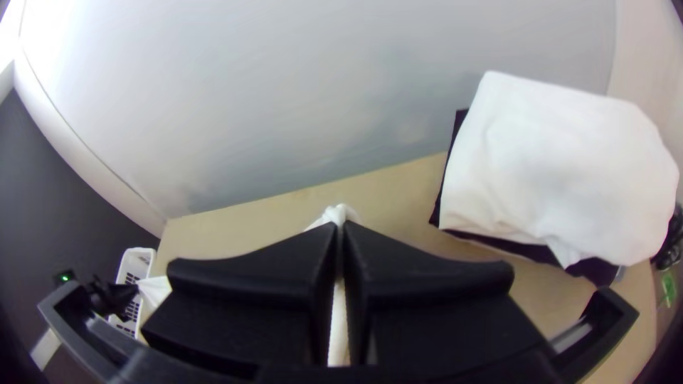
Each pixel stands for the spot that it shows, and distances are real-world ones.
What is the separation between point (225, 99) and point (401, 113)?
39.7 cm

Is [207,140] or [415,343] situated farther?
[207,140]

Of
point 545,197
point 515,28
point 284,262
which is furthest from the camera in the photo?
point 515,28

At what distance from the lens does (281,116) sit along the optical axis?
0.536 metres

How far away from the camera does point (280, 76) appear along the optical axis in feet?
1.505

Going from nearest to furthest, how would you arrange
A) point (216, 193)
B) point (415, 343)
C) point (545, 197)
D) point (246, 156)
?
point (415, 343) → point (545, 197) → point (246, 156) → point (216, 193)

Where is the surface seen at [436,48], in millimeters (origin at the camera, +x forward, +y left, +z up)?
(398, -177, 215)

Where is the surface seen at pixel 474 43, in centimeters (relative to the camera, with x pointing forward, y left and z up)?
(37.8, -25.5, 22.9)

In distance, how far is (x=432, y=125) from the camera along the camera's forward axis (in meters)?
0.530

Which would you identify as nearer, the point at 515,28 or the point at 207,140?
the point at 515,28

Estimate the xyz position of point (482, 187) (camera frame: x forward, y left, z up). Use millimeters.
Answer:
(225, -147, -25)

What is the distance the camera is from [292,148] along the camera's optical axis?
609 millimetres

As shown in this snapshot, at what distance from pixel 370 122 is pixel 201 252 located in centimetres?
53.3

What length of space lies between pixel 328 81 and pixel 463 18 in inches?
11.51

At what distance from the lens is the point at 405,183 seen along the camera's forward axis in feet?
1.384

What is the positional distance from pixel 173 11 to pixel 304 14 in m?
0.275

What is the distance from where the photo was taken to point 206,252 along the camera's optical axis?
1.705ft

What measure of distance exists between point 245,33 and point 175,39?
170 mm

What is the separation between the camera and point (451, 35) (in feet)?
1.229

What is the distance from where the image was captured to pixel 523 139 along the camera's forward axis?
0.210m

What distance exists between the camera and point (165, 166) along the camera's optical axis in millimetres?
692

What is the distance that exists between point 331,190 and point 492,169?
1.046 feet
